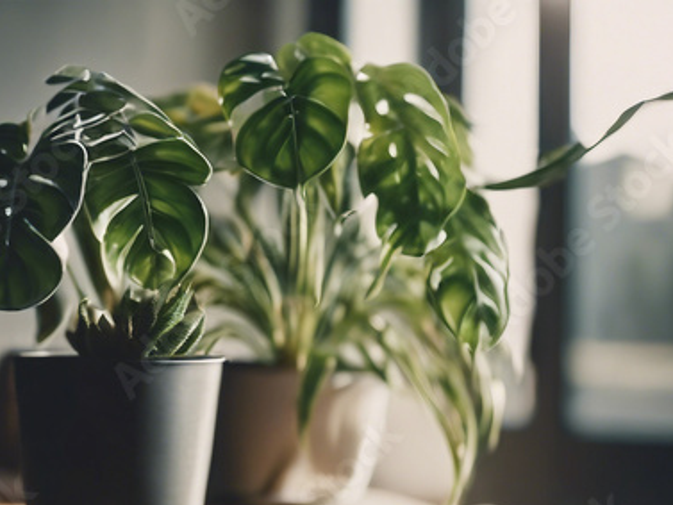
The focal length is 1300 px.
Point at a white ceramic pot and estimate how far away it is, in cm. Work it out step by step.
Location: (288, 454)
Edges: (213, 454), (384, 423)
Apparent size = sqrt((384 - 213)^2 + (454 - 423)^2) = 174 px
True size ≈ 15.6 cm
Distance = focal length * true size / apparent size = 1300 * 15.6 / 174 = 116.6 cm
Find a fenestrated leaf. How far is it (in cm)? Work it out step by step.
Location: (140, 182)
Edges: (102, 74), (174, 279)
Apparent size = sqrt((174 - 102)^2 + (279 - 74)^2) = 217 px
True size ≈ 14.1 cm
Distance = focal length * true size / apparent size = 1300 * 14.1 / 217 = 84.5 cm
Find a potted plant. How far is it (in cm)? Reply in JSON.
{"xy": [116, 327], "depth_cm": 87.7}
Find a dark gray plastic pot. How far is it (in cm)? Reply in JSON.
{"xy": [116, 454], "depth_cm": 84.9}
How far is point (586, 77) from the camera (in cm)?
131.3
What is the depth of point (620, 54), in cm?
128.5
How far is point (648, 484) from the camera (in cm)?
124.1
